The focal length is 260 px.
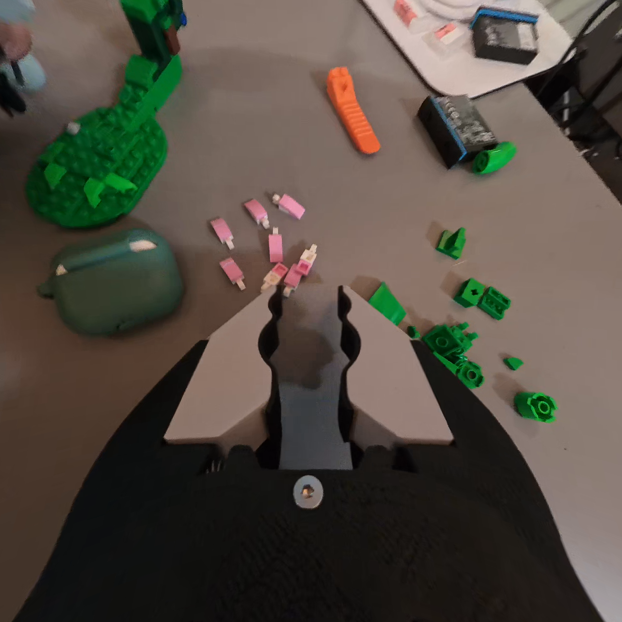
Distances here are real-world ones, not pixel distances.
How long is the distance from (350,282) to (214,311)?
3.38 inches

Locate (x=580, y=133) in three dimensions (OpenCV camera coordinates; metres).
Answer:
(0.278, -0.184, 0.270)

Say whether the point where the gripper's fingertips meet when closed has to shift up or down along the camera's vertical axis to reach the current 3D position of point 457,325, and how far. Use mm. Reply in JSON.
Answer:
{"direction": "down", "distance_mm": 23}

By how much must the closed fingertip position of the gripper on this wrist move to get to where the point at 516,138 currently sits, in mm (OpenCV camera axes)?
(168, -128, 60)

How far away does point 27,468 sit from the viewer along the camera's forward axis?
126mm

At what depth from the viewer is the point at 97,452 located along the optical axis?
0.429ft

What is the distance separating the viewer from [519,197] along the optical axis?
0.653 ft

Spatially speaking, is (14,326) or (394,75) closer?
(14,326)

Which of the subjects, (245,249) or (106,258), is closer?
(106,258)

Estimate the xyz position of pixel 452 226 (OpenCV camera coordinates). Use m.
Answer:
(0.101, -0.060, 0.186)

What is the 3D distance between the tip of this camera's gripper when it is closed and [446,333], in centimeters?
8.5

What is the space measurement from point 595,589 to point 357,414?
192mm

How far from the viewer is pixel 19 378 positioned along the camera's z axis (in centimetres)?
13.5

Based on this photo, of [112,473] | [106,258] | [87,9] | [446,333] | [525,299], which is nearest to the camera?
[112,473]

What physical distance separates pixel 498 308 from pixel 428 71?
0.670ft

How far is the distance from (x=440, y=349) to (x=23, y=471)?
22.6 cm

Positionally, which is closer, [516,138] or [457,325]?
[457,325]

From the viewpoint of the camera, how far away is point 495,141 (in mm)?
196

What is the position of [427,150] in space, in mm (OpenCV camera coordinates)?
(90, -124, 201)

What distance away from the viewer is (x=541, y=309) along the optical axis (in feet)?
0.579

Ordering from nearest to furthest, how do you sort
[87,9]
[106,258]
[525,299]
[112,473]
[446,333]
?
[112,473], [106,258], [446,333], [525,299], [87,9]

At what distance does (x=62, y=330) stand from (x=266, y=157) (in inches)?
6.51

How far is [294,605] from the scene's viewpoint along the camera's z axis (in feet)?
0.124

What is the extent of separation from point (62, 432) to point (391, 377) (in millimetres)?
164

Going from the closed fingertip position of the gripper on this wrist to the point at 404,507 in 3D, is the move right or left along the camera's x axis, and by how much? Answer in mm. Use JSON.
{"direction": "right", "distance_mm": 18}

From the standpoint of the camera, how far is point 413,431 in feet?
0.212

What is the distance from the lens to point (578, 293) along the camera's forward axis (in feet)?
0.598
